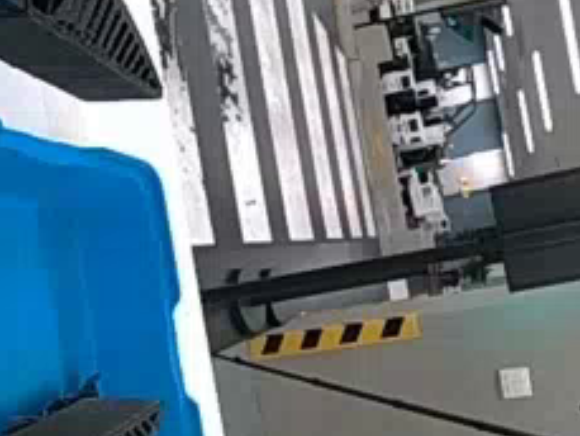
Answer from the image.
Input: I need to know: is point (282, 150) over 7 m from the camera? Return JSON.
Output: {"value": false}
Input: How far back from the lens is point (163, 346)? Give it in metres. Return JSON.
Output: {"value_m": 0.467}
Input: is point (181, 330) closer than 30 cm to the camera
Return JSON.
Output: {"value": false}
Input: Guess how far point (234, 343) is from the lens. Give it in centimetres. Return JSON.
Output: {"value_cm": 250.6}
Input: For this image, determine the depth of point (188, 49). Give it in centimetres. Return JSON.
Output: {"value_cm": 257.0}
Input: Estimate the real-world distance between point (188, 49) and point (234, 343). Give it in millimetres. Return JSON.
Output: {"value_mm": 1333}
